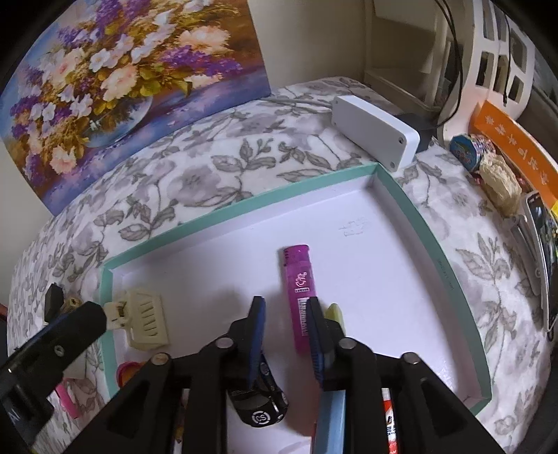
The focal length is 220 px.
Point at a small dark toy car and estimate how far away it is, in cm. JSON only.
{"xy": [259, 401], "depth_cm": 10.4}
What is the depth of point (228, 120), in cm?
28.3
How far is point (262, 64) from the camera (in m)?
0.257
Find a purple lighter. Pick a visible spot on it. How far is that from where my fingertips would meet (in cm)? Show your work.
Where the fingertips would meet: at (284, 305), depth ≈ 12.9 cm
Purple lighter: at (299, 293), depth ≈ 14.3 cm
Forward = object depth − fingertip depth = 14.3 − 12.9 = 1.4 cm
Right of the fingertips ≈ 1.0 cm
Down from the fingertips ≈ -0.4 cm
Straight-line distance = √(forward² + right² + down²) = √(1.4² + 1.0² + (-0.4)²) = 1.8 cm
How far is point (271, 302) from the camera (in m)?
0.153
